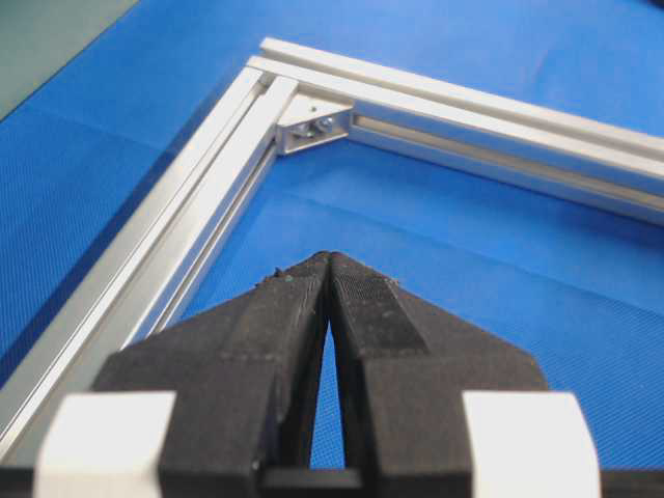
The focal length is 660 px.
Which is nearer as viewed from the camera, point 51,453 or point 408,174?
point 51,453

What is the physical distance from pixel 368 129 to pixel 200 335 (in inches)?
9.95

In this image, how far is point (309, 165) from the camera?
1.060 feet

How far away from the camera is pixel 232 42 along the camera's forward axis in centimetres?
39.4

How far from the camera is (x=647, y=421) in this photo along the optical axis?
23.9 centimetres

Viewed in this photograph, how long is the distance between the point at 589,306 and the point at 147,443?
0.24 metres

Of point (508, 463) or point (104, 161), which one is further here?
point (104, 161)

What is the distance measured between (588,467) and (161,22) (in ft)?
1.30

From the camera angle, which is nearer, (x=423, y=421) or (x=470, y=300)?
(x=423, y=421)

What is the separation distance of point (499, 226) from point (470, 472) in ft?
0.82

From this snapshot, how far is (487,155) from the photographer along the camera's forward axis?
12.39 inches

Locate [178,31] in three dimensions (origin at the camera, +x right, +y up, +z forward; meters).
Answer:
(-0.086, 0.129, 0.399)

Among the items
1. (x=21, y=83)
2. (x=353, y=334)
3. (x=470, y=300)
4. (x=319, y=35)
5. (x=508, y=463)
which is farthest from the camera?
(x=319, y=35)

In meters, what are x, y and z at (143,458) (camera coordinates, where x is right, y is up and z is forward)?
(-0.017, -0.020, 0.063)

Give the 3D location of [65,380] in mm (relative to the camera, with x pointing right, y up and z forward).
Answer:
(-84, -45, 217)

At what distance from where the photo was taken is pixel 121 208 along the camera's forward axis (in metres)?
0.30

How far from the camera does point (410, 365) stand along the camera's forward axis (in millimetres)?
75

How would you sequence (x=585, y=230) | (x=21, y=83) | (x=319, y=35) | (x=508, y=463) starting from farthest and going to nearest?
(x=319, y=35)
(x=21, y=83)
(x=585, y=230)
(x=508, y=463)

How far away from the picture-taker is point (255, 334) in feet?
0.29

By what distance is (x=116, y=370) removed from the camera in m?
0.07

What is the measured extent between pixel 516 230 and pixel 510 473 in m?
0.25

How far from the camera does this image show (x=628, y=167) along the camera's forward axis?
28.8 cm

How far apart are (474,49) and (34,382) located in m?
0.31
